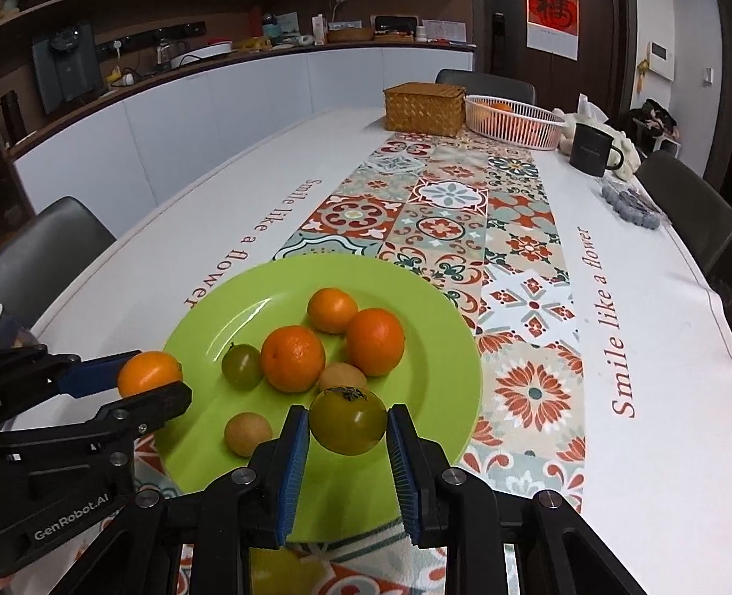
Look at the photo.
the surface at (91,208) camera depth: 69.7 cm.
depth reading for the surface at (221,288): 25.7 cm.
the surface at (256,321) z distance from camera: 24.9 cm.
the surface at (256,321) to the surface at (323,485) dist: 14.1 cm.
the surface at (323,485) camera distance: 15.3 cm.
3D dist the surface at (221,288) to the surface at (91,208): 86.3 cm.
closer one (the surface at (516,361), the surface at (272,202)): The surface at (516,361).
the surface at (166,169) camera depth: 93.5 cm.
